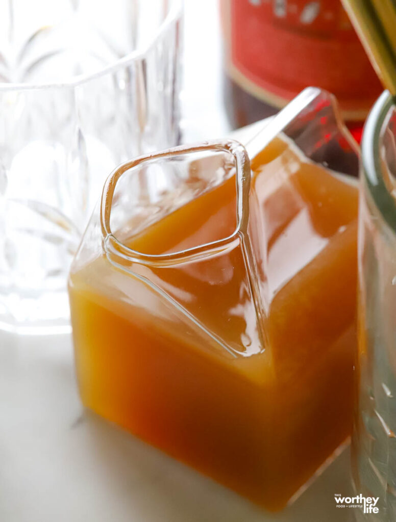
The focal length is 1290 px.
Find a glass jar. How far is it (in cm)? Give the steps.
Pixel: (228, 302)
Edge pixels: (210, 474), (304, 92)
Size in the image = sqrt((304 - 210)^2 + (474 - 92)^2) = 393 px
Physical size: about 10.5 cm
Distance = focal length * physical size / size in the image = 1290 * 10.5 / 393 = 34.5 cm
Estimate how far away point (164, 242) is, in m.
0.347
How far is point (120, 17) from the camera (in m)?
0.447
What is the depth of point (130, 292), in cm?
33.7
